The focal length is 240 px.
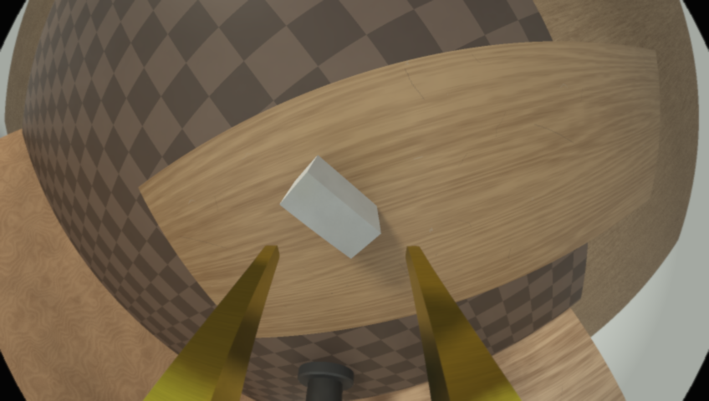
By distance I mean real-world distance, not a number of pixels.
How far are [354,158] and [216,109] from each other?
0.374 feet

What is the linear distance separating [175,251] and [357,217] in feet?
0.718

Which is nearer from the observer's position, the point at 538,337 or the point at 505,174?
the point at 505,174

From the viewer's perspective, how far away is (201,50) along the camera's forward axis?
13.2cm

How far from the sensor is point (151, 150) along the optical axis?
16.5cm

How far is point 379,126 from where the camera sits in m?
0.160

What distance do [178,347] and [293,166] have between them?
0.483m

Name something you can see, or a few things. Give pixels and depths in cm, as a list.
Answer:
- block [333,208]: 14.3 cm

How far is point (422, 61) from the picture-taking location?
0.457ft

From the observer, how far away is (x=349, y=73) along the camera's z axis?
0.477 ft

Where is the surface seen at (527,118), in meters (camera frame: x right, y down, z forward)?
(0.141, -0.067, 0.151)

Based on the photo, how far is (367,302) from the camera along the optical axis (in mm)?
234

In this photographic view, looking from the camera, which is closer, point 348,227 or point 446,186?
point 348,227

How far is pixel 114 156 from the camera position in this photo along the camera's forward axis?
165 millimetres

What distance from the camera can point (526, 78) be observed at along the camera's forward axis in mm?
138

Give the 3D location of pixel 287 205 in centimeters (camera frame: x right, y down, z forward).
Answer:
(-4.1, 0.3, 14.2)

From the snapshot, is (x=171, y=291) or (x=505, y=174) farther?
(x=171, y=291)

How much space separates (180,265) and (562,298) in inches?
21.25
